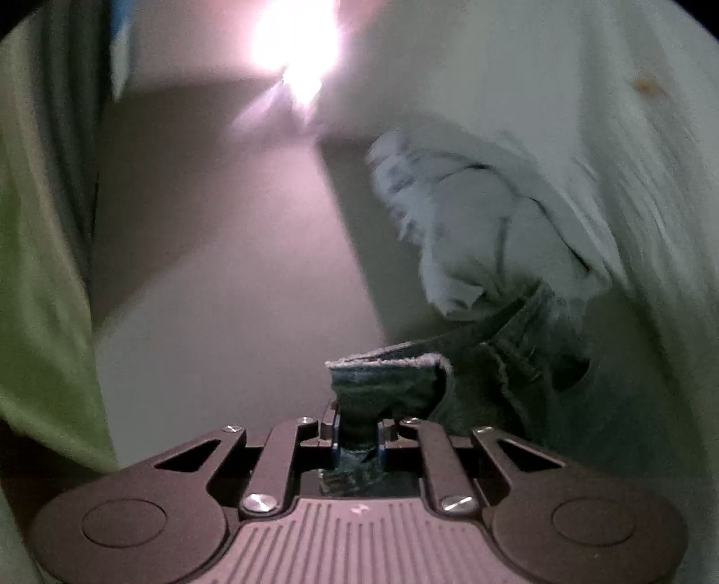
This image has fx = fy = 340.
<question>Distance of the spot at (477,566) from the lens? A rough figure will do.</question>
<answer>4 cm</answer>
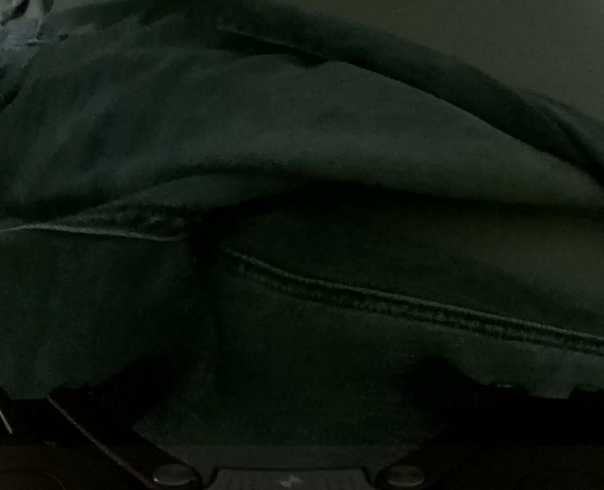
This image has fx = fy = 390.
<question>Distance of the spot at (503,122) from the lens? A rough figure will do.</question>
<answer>15 cm</answer>
